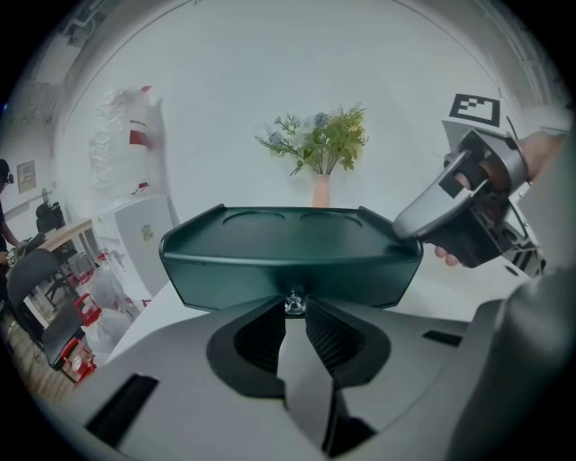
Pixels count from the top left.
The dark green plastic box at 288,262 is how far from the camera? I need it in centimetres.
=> It's roughly 10.9 cm from the lens.
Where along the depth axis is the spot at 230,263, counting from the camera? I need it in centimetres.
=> 9.4 cm.
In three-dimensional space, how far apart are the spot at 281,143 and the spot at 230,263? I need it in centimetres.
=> Around 35.7 cm.
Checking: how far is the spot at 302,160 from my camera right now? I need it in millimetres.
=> 378 mm.
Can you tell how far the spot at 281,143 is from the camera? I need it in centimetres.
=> It's about 33.8 cm away.
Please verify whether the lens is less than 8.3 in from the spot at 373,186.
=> No
